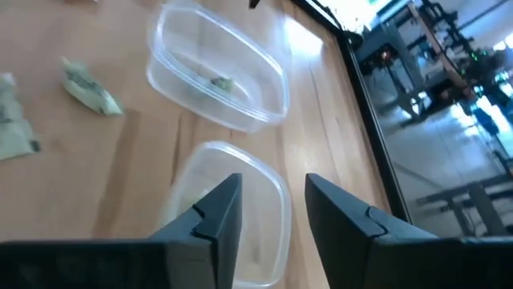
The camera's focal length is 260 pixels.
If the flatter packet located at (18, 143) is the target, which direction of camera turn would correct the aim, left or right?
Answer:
left
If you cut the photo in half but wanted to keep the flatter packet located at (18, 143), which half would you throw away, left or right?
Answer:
right
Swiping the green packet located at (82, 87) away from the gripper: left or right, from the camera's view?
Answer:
left
